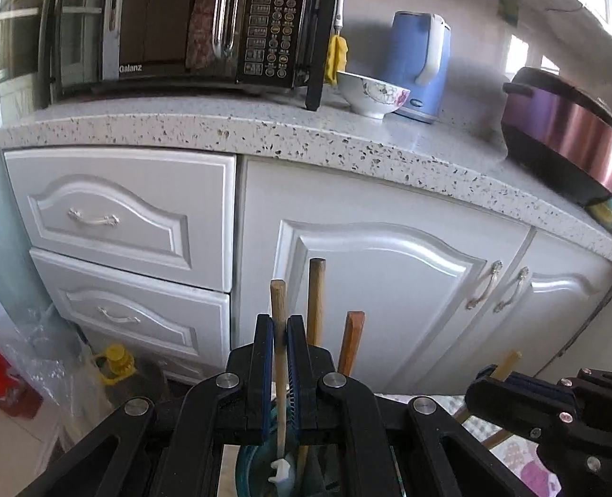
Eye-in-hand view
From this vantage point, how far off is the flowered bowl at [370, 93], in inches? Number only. 15.0
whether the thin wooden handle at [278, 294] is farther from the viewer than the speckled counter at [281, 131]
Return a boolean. False
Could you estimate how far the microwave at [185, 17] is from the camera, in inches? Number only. 11.2
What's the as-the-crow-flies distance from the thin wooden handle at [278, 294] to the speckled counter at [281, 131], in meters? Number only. 0.206
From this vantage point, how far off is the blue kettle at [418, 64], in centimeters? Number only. 46.4
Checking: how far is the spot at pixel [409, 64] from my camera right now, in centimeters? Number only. 48.0
